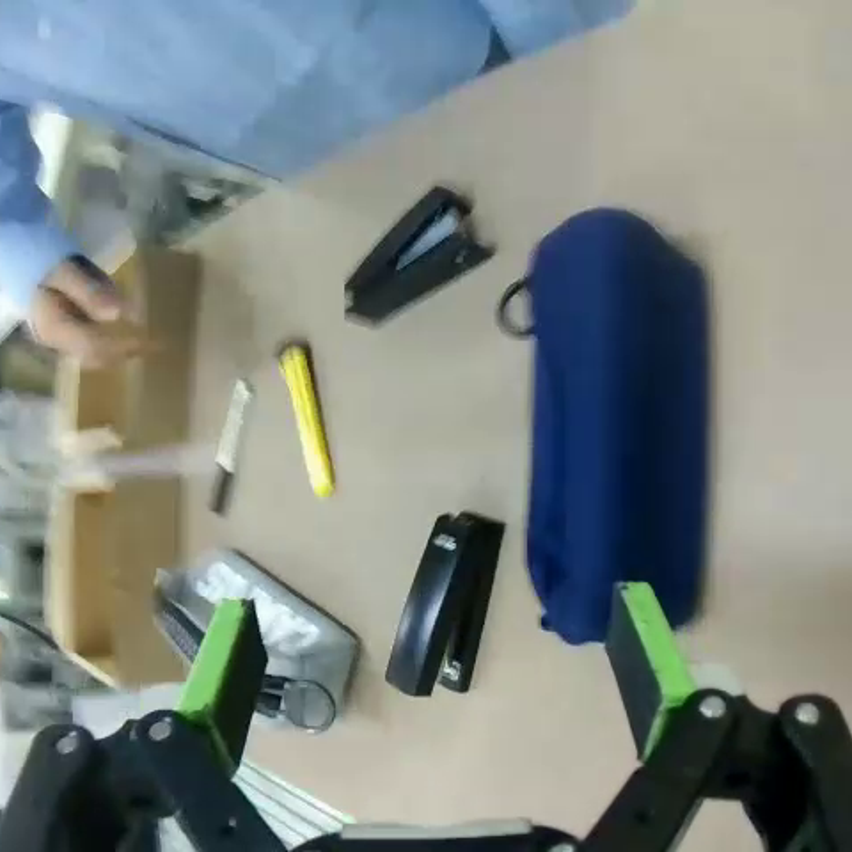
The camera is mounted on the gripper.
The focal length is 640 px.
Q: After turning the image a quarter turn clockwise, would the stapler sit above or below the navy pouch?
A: above
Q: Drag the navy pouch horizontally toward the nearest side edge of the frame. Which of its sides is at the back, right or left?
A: left
